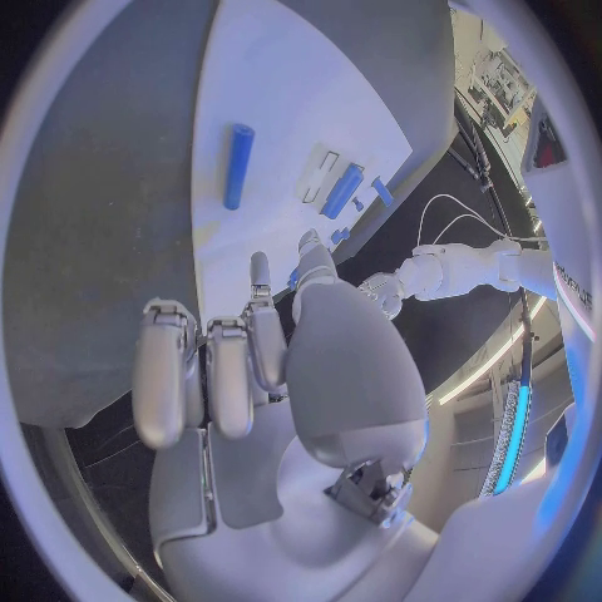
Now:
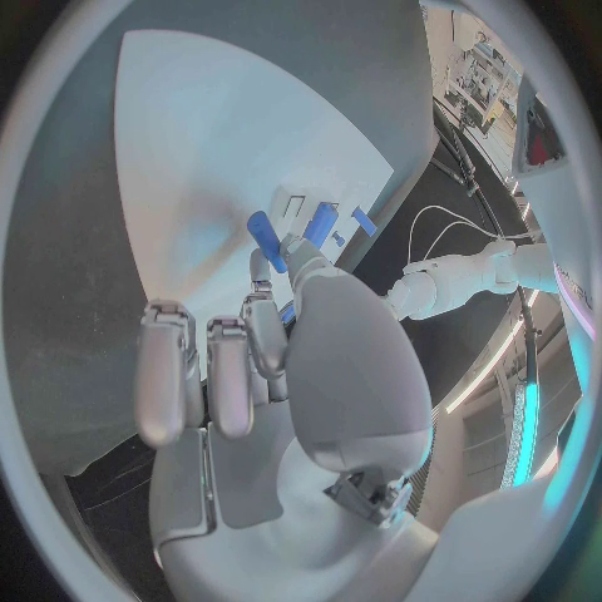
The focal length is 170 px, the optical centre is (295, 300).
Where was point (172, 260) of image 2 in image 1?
[221, 186]
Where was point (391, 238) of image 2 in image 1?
[403, 219]
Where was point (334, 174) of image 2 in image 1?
[362, 142]
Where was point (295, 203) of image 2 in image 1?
[330, 159]
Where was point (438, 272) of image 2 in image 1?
[445, 258]
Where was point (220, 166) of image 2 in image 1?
[279, 111]
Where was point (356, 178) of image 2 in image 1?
[380, 150]
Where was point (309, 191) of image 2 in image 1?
[342, 151]
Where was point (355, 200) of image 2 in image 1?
[376, 170]
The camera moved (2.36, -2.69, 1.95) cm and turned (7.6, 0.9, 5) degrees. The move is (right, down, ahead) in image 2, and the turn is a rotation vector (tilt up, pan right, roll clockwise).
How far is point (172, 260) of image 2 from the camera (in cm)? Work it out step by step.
Same point in image 1: (221, 186)
Lens distortion: too large to triangulate
Depth by eye ≈ 10.2 cm
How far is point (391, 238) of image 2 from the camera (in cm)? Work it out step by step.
Same point in image 1: (403, 219)
Lens distortion: too large to triangulate
Depth by eye ≈ 66.7 cm
